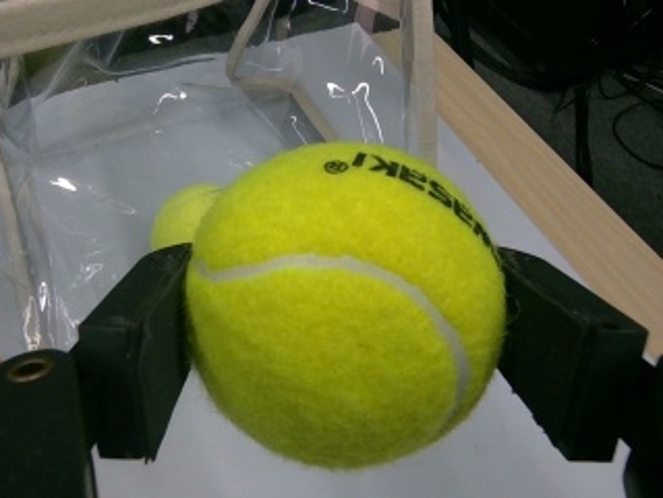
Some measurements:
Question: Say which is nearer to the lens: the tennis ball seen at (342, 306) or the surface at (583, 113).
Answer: the tennis ball seen at (342, 306)

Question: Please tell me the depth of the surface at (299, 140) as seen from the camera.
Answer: 36.9 cm

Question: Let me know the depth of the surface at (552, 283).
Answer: 8.5 cm

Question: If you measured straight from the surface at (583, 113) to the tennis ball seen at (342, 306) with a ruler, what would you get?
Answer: 162.0 cm

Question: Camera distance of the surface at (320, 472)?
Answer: 24.5 cm

